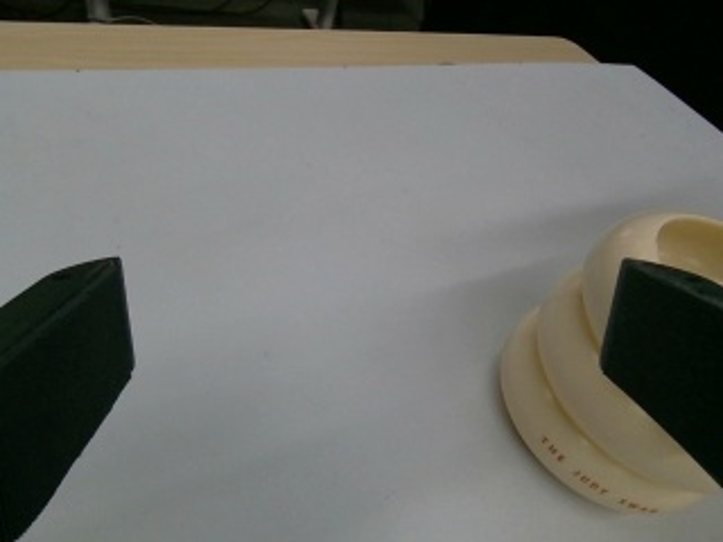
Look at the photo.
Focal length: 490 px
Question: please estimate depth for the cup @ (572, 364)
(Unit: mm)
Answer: Around 195 millimetres.

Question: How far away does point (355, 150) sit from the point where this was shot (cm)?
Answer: Approximately 33.7 centimetres.

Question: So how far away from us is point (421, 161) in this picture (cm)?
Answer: 35.0 centimetres.

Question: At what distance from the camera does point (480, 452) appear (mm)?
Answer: It's about 223 millimetres away.

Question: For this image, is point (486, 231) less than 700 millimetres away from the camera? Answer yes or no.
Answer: yes

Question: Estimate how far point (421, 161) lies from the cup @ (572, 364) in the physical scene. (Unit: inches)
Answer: Roughly 7.7 inches.

